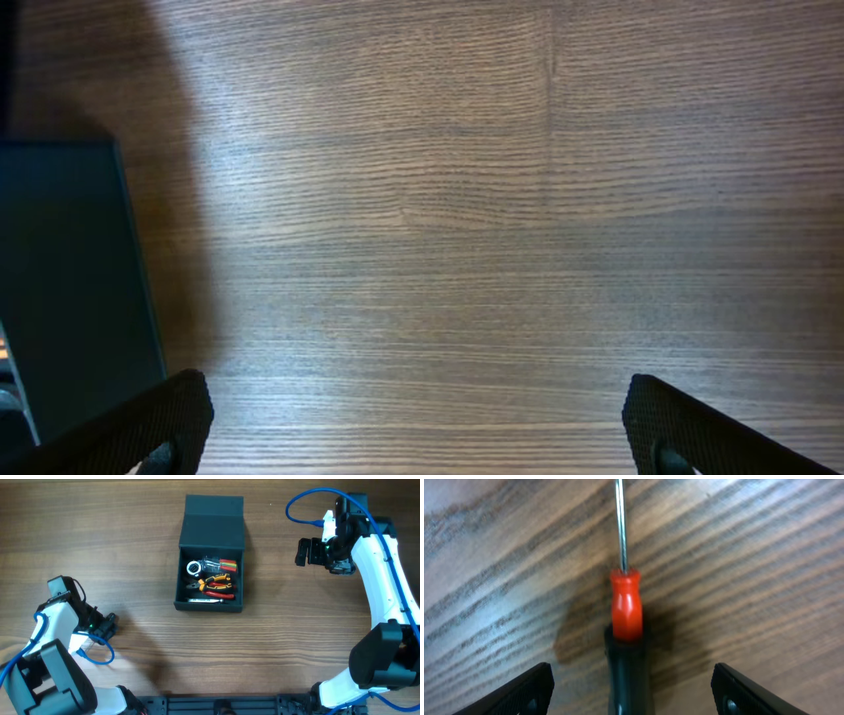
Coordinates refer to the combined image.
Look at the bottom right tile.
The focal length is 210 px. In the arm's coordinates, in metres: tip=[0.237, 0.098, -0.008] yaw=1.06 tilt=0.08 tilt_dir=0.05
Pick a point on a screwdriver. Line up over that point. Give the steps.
Screwdriver: at (625, 610)
Going straight down, the gripper lands at: (632, 672)
Gap right in the image: about -0.003 m
Gap up in the image: about 0.037 m
Image right, in the arm's axes = (cos(yaw), sin(yaw)) = (cos(1.06), sin(1.06)) = (0.489, 0.872)
Image up, in the arm's axes = (-sin(yaw), cos(yaw)) = (-0.872, 0.489)
Move = gap right * image right + gap up * image up = -0.003 * (0.489, 0.872) + 0.037 * (-0.872, 0.489) = (-0.034, 0.015) m
Goal = tip + move = (0.237, 0.098) + (-0.034, 0.015) = (0.203, 0.113) m
Distance to move = sqrt((-0.034)^2 + 0.015^2) = 0.037 m
Lined up to begin with (within 0.02 m)? 0.037 >= 0.02, so no
